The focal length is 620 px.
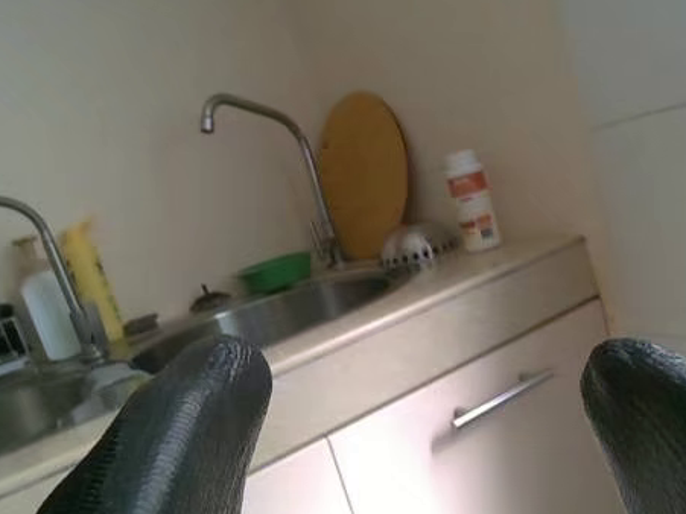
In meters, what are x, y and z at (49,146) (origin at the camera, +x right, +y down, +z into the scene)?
(-0.444, -0.166, 0.983)

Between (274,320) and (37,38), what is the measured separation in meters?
0.549

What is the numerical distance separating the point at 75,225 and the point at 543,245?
0.699 metres

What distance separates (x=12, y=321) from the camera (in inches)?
35.74

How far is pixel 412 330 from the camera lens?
61.6 centimetres

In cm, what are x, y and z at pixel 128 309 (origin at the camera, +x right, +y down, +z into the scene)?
(-34.7, 8.6, 102.7)

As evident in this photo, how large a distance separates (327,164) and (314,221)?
0.112m

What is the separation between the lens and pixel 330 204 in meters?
1.134

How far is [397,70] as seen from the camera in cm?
94.4

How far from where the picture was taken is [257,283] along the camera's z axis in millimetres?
1031

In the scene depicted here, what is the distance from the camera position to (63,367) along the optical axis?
90.0 cm

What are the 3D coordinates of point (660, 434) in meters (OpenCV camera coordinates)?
(0.040, 0.023, 0.075)

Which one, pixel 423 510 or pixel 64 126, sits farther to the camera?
pixel 64 126

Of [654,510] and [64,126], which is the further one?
[64,126]

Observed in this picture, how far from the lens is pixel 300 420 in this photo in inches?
22.05

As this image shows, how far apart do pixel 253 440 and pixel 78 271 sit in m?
0.942

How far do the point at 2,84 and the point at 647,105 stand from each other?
878 mm

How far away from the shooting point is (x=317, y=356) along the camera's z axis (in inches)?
22.41

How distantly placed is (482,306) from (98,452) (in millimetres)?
616

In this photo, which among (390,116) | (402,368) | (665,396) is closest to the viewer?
(665,396)

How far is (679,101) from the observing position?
58.3cm

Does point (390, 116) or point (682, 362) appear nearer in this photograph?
point (682, 362)

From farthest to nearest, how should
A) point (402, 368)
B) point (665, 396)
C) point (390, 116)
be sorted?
1. point (390, 116)
2. point (402, 368)
3. point (665, 396)
